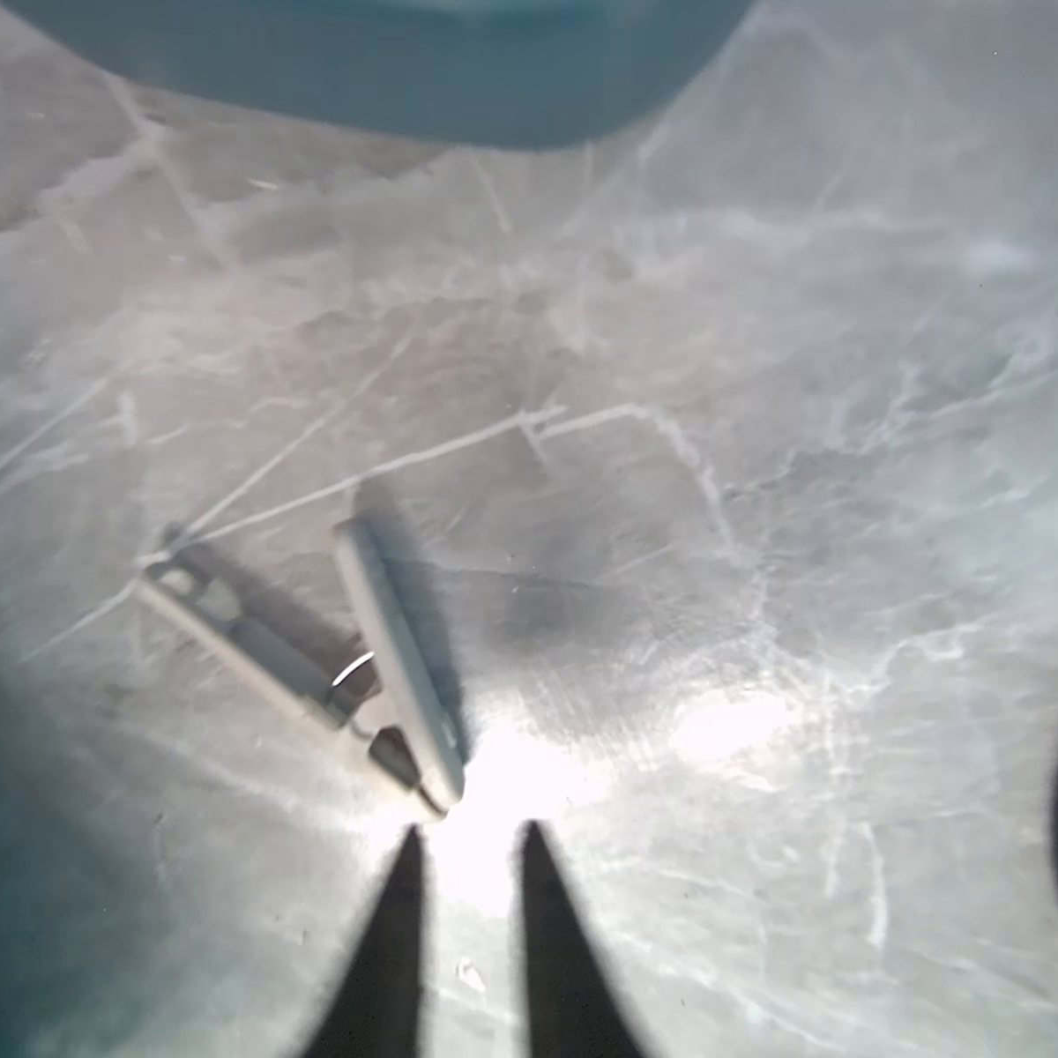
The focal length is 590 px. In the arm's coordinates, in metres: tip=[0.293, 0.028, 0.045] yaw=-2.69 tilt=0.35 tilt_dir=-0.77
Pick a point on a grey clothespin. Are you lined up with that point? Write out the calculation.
Grey clothespin: pixel (387, 640)
Spot straight below the gripper: (497, 739)
Gap right in the picture ≈ -0.023 m
Gap up in the picture ≈ 0.022 m
Picture right, in the arm's axes = (cos(yaw), sin(yaw)) = (cos(-2.69), sin(-2.69)) = (-0.900, -0.436)
Picture up, in the arm's axes = (-sin(yaw), cos(yaw)) = (0.436, -0.900)
Move = gap right × picture right + gap up × picture up = -0.023 × (-0.900, -0.436) + 0.022 × (0.436, -0.900) = (0.030, -0.010) m
Goal = tip + move = (0.293, 0.028) + (0.030, -0.010) = (0.323, 0.018) m
Length of the move = √(0.030² + (-0.010)²) = 0.032 m
Lined up (within 0.02 m)? 0.032 ≥ 0.02, so no
